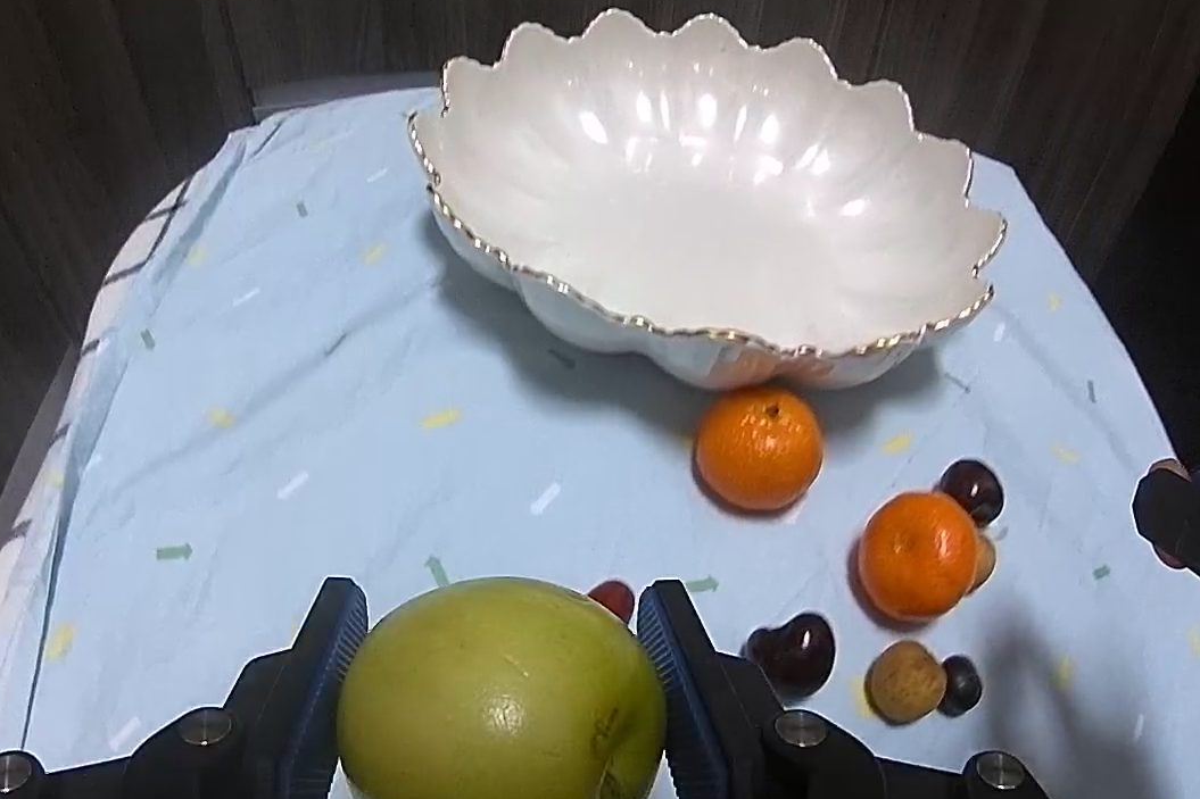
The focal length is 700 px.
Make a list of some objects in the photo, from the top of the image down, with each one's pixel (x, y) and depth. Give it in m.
- white scalloped bowl: [714, 206]; 0.363 m
- dark red cherry: [971, 483]; 0.231 m
- red fruit: [615, 596]; 0.220 m
- dark red cherry: [797, 656]; 0.196 m

